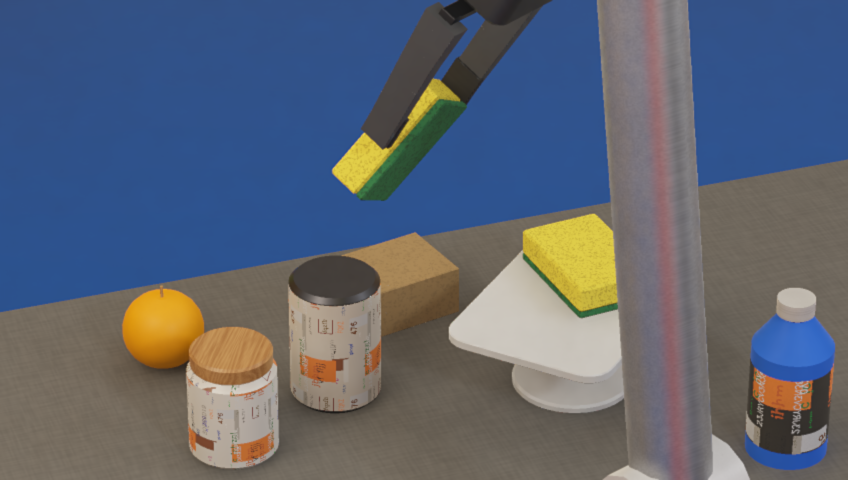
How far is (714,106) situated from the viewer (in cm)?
433.8

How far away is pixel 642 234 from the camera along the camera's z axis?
2.061 m

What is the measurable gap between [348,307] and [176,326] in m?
0.162

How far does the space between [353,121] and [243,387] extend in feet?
6.125

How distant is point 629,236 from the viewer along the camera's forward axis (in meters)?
2.067

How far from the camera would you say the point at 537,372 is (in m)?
2.600

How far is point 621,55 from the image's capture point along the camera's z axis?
6.602ft

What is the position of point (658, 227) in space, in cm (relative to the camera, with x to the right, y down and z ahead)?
(15.3, -0.8, 205.7)

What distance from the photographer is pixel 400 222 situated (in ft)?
13.337

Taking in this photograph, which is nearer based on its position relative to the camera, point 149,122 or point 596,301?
point 596,301

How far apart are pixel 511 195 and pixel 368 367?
159.3 centimetres

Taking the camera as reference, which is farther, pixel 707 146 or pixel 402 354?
pixel 707 146

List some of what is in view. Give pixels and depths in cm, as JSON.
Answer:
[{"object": "box", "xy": [411, 282], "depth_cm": 265.2}, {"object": "jar", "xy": [232, 398], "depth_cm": 245.1}]

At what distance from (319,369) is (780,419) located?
1.217 ft

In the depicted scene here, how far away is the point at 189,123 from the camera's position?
4.291 meters

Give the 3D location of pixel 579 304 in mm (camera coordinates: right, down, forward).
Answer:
(125, 52, 2527)

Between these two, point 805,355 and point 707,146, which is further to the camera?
point 707,146

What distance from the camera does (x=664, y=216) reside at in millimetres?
2054
